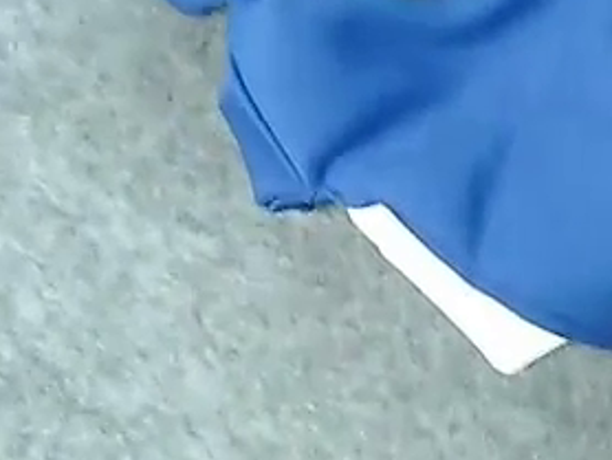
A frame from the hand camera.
> Pixel (7, 117) — depth?
Options: 30.0 centimetres | 235.7 centimetres | 59.7 centimetres | 118.6 centimetres
30.0 centimetres
> Would pixel (370, 210) be more than 57 centimetres from the camera in this shot?
Options: No | Yes
No
> Pixel (7, 117) to pixel (370, 210), how far?
Options: 11.6 centimetres | 5.3 centimetres
11.6 centimetres
